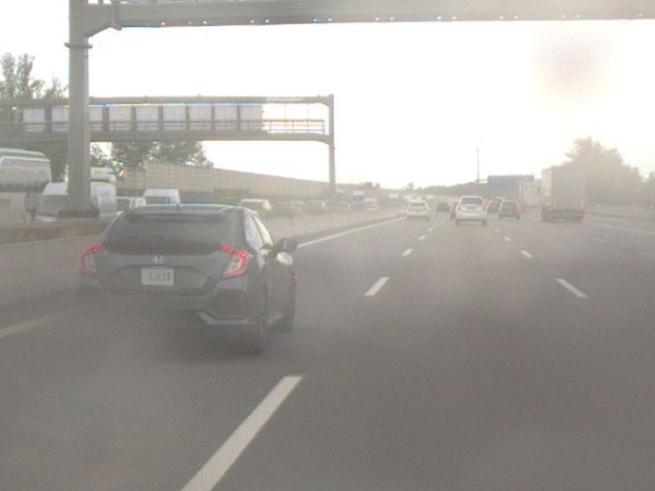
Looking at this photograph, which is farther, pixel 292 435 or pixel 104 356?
pixel 104 356

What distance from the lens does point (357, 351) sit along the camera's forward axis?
1584 centimetres

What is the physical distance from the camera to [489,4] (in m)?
35.7

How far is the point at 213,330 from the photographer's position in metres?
13.2

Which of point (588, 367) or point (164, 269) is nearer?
point (164, 269)

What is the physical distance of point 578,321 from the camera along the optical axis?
2004cm

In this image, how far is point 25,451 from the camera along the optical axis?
973 centimetres

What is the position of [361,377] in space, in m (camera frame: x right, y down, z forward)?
(0.31, 1.11, 13.83)

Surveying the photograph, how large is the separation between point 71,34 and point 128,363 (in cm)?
2437

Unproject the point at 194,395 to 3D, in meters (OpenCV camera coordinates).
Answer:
(-1.05, 1.13, 12.63)

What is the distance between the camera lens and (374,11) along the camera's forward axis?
36.1 metres

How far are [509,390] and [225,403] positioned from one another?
234cm

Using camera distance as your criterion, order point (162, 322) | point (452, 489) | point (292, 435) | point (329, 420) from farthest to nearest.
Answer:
point (162, 322), point (329, 420), point (292, 435), point (452, 489)

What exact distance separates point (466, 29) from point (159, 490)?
94.4 feet

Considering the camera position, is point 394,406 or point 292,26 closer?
point 394,406

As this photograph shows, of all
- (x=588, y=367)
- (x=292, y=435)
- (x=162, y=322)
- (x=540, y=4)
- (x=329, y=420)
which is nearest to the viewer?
(x=292, y=435)

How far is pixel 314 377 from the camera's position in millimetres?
13593

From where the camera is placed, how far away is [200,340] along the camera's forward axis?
1324cm

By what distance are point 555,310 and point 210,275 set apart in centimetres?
967

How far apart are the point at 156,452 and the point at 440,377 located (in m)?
4.52

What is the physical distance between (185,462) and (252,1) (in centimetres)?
2802

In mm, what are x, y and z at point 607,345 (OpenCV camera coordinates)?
(2996, 1033, 16558)

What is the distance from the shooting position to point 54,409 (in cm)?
1168
